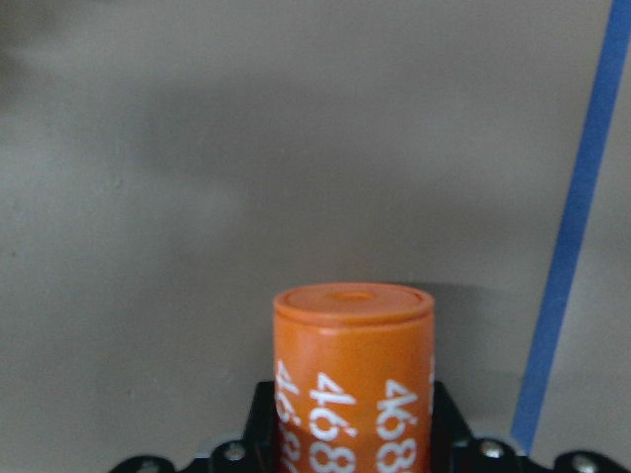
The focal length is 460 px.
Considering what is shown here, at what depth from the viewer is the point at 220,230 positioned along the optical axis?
0.152 metres

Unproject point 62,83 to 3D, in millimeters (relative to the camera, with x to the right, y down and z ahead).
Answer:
(-79, -47, 143)

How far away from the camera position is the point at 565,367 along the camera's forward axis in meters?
0.170

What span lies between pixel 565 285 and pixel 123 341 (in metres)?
0.156

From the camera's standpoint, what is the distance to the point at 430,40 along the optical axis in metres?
0.154

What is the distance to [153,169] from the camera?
14.8cm

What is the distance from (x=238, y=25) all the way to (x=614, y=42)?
13.2 cm

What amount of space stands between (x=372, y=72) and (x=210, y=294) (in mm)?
92

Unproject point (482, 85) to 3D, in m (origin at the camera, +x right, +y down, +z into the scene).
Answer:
(0.058, -0.052, 0.158)

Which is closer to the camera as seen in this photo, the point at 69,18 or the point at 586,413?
the point at 69,18

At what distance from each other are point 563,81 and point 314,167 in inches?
3.68

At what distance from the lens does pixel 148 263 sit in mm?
150

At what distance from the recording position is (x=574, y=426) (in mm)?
172

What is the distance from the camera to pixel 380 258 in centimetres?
15.9

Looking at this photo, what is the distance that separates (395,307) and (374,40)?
8.9 centimetres

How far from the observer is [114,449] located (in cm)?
15.4

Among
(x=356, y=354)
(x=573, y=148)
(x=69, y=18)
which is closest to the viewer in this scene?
(x=356, y=354)

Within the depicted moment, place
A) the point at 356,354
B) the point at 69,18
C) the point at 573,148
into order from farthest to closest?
the point at 573,148 → the point at 69,18 → the point at 356,354

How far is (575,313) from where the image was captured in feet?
0.553

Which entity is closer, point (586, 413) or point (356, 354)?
point (356, 354)

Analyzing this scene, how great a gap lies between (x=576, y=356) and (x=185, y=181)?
0.155 metres

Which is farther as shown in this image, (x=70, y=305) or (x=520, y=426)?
(x=520, y=426)

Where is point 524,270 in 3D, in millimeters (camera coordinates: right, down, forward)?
(75, 12, 165)
